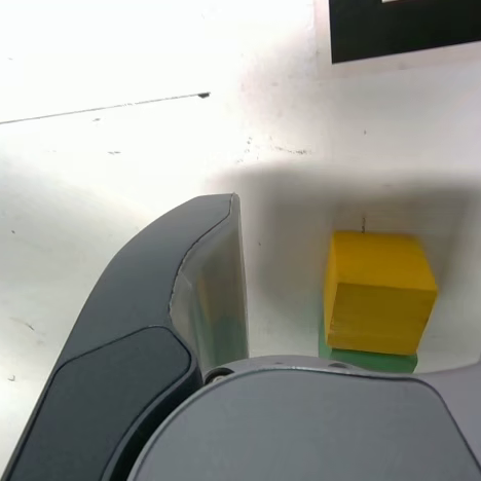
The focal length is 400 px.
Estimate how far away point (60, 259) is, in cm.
23.5
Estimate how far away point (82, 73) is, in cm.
17.0
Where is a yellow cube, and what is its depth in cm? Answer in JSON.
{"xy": [379, 286], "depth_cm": 16.3}
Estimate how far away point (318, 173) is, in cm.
18.1
